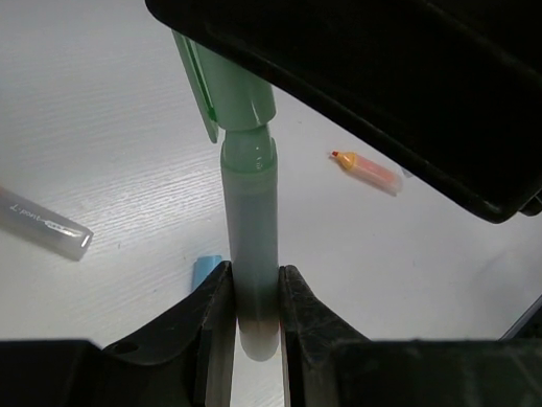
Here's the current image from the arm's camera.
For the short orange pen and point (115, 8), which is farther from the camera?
the short orange pen
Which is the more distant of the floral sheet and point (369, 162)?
I don't see the floral sheet anywhere in the frame.
